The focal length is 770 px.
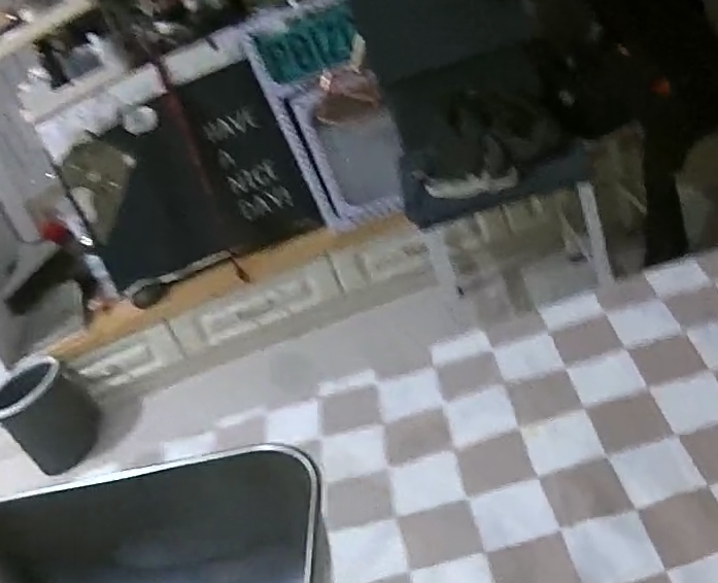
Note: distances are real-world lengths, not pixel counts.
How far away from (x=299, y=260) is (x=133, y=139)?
53.4 cm

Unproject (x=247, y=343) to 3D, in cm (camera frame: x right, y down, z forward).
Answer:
(-30.3, 14.0, 207.6)

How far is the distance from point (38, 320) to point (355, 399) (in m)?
1.930

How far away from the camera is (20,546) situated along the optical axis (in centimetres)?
18.9

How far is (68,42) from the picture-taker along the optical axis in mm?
1809

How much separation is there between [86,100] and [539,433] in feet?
5.706

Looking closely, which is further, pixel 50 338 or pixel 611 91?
pixel 50 338

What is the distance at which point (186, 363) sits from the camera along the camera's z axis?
82.11 inches

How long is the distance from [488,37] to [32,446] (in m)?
1.536

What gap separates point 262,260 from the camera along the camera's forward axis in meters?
2.019

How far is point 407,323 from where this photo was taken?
1951mm

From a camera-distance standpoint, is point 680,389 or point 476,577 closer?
point 476,577

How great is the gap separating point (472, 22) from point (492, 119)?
0.809 ft

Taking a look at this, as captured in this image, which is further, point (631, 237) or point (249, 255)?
point (249, 255)

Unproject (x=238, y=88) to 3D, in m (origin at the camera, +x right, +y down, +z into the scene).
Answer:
(-0.286, -0.512, 1.840)

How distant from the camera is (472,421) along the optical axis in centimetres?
41.9

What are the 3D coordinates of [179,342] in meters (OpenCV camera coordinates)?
(-0.489, 0.133, 2.056)

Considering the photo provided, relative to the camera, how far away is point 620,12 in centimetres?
162.9

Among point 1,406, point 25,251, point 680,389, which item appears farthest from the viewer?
point 25,251

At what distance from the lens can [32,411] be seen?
184.4 cm

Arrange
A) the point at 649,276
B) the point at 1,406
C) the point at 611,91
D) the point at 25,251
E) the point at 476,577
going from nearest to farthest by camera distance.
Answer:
the point at 476,577 → the point at 649,276 → the point at 611,91 → the point at 1,406 → the point at 25,251

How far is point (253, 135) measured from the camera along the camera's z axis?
189.7cm

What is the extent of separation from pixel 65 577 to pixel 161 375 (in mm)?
1960
